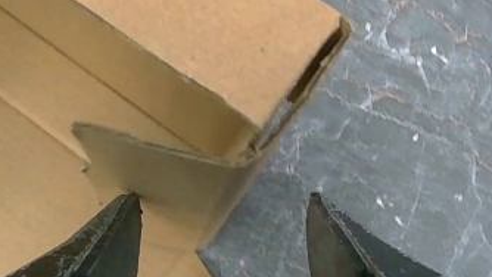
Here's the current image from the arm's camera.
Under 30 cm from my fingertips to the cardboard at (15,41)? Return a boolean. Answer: true
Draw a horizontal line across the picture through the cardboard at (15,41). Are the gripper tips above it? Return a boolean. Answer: false
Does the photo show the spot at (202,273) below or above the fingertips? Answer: below
